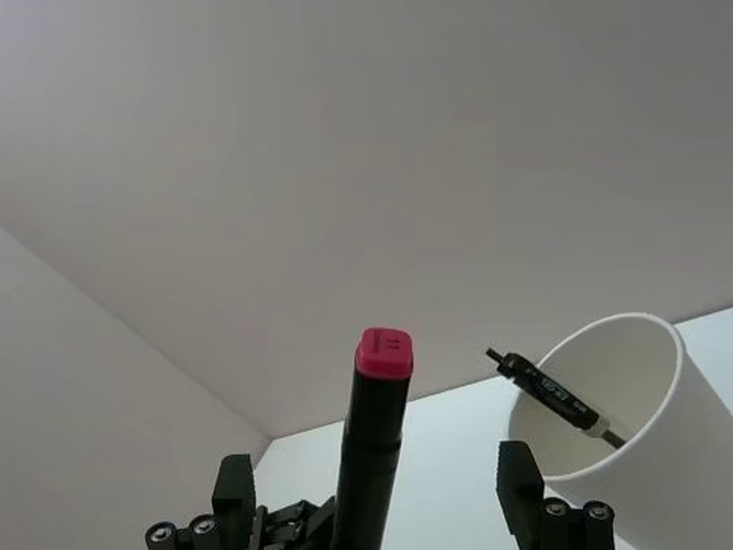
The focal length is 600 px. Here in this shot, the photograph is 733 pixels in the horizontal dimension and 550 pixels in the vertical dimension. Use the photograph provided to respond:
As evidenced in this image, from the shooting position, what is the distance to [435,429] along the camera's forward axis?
0.577 m

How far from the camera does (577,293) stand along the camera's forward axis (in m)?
0.444

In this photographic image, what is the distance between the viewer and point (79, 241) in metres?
0.711

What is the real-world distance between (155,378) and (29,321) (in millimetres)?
167

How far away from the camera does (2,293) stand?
0.709m

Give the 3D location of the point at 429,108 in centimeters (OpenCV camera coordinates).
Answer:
(3.9, -10.4, 37.7)

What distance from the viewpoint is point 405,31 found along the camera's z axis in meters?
0.345

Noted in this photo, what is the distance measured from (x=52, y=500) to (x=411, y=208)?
561 mm

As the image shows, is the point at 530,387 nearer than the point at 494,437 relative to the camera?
Yes

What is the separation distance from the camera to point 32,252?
78.9 cm

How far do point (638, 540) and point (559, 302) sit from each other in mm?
236

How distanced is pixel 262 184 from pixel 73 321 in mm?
402

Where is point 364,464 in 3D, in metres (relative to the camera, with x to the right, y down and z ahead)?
(-0.001, 0.049, 0.153)

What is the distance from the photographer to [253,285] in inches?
24.32

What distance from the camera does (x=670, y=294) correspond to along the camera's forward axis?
0.408 m

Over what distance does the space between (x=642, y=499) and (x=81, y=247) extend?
0.684 meters

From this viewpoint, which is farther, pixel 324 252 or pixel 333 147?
pixel 324 252

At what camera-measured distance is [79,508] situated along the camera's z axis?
27.42 inches

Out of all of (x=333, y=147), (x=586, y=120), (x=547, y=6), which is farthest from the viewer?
(x=333, y=147)

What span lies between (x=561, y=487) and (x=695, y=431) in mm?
53

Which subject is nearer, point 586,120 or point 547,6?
point 547,6

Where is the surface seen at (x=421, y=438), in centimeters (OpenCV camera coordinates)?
(5.5, 16.2, 58.5)

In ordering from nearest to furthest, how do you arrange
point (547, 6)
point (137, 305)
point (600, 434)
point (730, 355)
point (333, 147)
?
point (600, 434) < point (547, 6) < point (730, 355) < point (333, 147) < point (137, 305)
